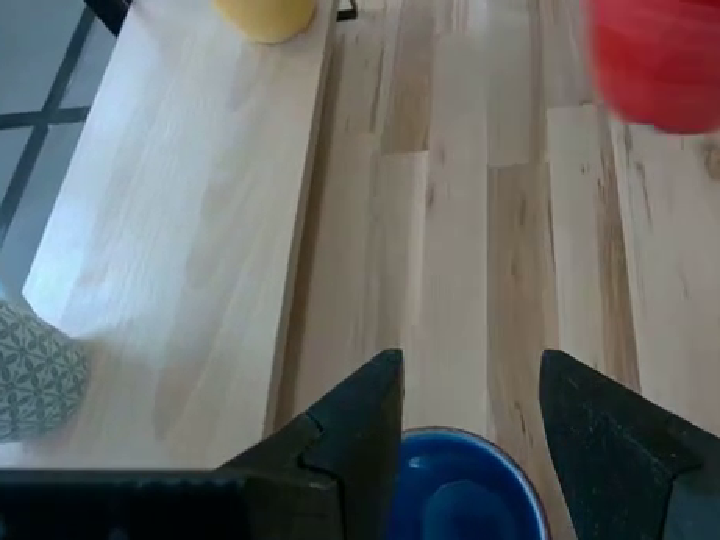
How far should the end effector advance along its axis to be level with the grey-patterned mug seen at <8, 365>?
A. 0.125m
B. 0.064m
A. 0.125m
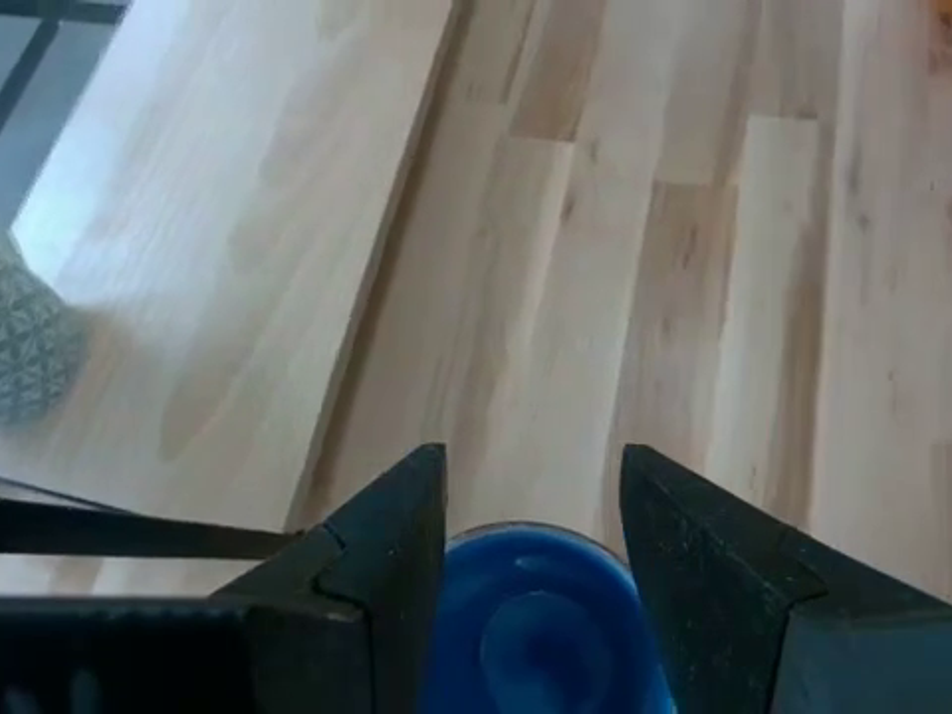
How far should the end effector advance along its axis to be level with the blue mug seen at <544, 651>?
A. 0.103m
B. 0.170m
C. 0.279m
A. 0.103m
